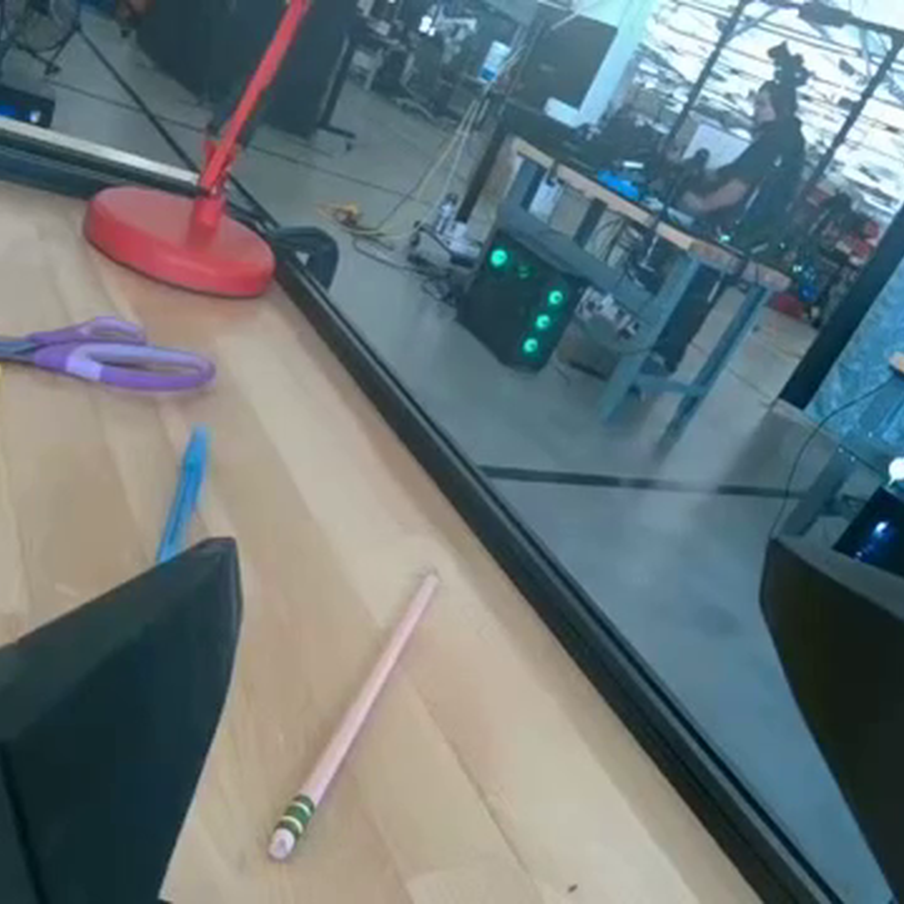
**Question:** State the lateral offset of the blue pen at 194,463 with respect to the gripper tips. Measure in m. Answer in JSON. Use signs: + is right.
**Answer:** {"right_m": -0.131}

**Question:** Measured only along the gripper's pointing direction, how far away from the fingertips is the blue pen at 194,463 in m? Answer in JSON.
**Answer:** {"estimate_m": 0.284}

**Question:** Which way is the scissors at 99,350 from the gripper, left or right? Answer in JSON.
**Answer:** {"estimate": "left"}

**Question:** Suppose you drive the end effector forward by 0.75 meters. Would you still come up short of the scissors at 99,350? Answer in JSON.
**Answer:** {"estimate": false}

